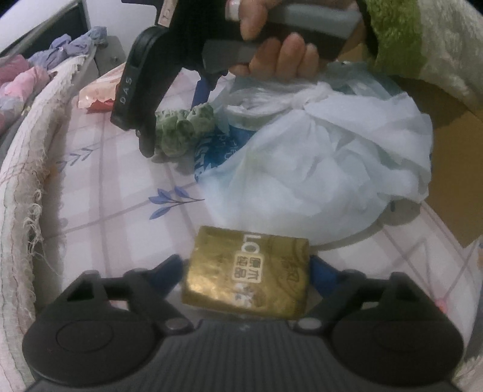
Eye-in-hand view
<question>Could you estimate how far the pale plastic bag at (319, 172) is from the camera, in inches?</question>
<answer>5in.</answer>
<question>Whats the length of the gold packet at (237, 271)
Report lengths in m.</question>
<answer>0.07m.</answer>
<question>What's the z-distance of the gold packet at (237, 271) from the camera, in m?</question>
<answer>It's about 0.13m away.</answer>
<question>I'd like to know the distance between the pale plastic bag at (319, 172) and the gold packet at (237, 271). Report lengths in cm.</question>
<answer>Approximately 8cm.</answer>
